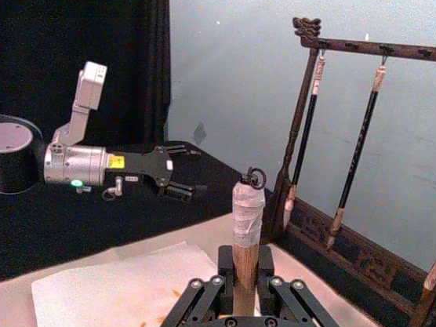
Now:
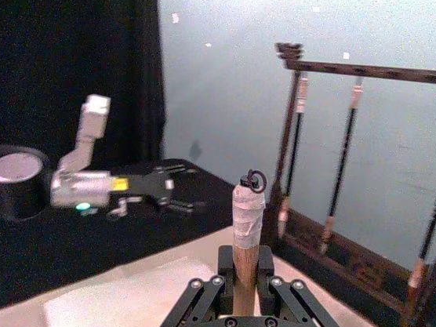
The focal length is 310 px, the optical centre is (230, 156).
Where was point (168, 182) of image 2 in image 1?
[168, 162]
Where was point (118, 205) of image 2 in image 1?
[114, 184]
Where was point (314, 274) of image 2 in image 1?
[319, 268]
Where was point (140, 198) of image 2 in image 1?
[138, 178]
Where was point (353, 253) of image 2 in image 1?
[362, 249]
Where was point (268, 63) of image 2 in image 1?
[282, 42]
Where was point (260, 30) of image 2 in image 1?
[275, 6]
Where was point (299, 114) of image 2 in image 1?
[314, 96]
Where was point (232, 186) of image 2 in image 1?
[235, 171]
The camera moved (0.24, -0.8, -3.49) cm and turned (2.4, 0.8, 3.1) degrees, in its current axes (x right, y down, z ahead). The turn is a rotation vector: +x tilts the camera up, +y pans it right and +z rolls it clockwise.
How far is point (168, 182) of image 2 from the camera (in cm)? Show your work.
In image 1: (168, 162)
Lens distortion: small
With the camera's turn undone = (168, 162) rotated by (-2.4, -0.8, -3.1) degrees = (164, 179)
Disparity in x = 164 - 168 = -4 px, too small to triangulate
Estimated depth: about 51.2 cm
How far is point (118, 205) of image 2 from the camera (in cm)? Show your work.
In image 1: (114, 184)
Lens distortion: small
With the camera's turn undone = (114, 184) rotated by (-2.4, -0.8, -3.1) degrees = (110, 204)
Disparity in x = 110 - 118 = -8 px, too small to triangulate
Estimated depth: about 47.3 cm
